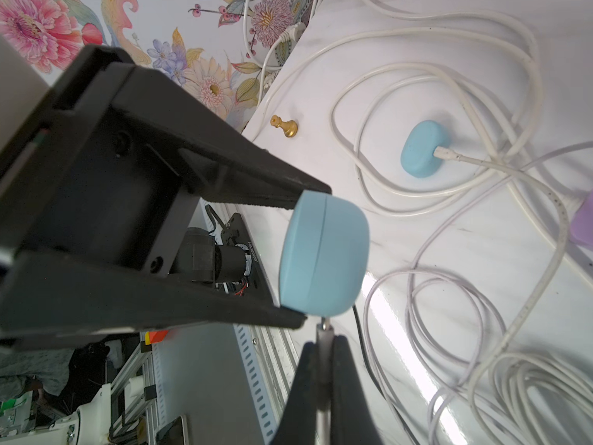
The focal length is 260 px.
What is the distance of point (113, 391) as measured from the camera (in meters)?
0.85

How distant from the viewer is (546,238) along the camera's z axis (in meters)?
0.20

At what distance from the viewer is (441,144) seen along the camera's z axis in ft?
0.85

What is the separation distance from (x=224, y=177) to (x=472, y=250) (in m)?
0.25

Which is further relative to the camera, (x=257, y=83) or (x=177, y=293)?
(x=257, y=83)

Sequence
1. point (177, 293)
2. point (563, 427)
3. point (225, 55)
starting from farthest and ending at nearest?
point (225, 55), point (563, 427), point (177, 293)

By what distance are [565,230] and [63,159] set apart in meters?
0.31

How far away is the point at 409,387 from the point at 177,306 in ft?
0.95

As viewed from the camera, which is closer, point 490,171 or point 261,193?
point 261,193

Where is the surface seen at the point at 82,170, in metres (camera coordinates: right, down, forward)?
(-0.064, -0.015, 0.082)

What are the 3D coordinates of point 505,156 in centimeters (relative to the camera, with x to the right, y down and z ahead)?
(19.9, -5.8, 23.0)

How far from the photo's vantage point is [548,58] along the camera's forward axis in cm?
22.2

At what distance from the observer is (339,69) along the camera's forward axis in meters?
0.41

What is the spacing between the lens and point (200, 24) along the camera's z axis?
489 millimetres

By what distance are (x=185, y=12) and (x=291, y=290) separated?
57.5 cm

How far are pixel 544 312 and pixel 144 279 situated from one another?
0.29 meters

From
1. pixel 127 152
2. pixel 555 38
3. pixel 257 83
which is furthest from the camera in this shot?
pixel 257 83

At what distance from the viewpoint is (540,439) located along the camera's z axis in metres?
0.20

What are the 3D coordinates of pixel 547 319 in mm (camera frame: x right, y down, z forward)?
(210, 75, 205)

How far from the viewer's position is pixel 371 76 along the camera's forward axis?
0.36m

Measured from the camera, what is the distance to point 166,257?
12.3cm

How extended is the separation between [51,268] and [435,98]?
350 millimetres

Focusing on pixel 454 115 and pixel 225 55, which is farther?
pixel 225 55
